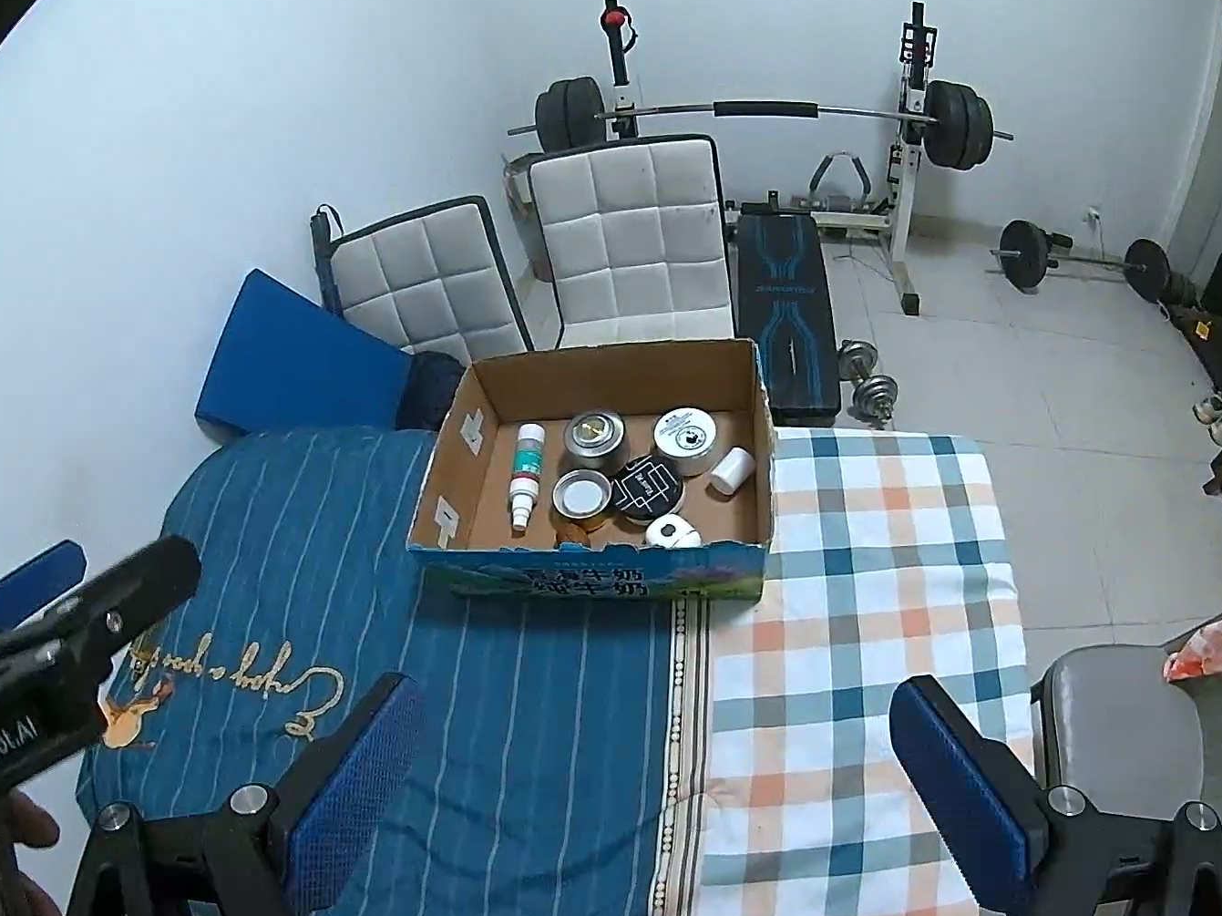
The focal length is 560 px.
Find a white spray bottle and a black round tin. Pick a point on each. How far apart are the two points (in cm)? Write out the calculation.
White spray bottle: pixel (527, 474), depth ≈ 61.4 cm
Black round tin: pixel (651, 488), depth ≈ 58.2 cm
Offset in the image plane ≈ 14.0 cm
Depth offset = 61.4 − 58.2 = 3.2 cm
Total distance = √(offset in the image plane² + depth offset²) = √(14.0² + 3.2²) = 14.4 cm
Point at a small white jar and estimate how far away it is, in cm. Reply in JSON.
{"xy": [730, 470], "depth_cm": 57.8}
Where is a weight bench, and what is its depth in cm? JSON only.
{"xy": [784, 293], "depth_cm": 161.8}
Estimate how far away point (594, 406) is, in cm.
66.6
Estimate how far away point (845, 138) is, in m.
1.674
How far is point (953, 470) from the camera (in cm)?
58.1
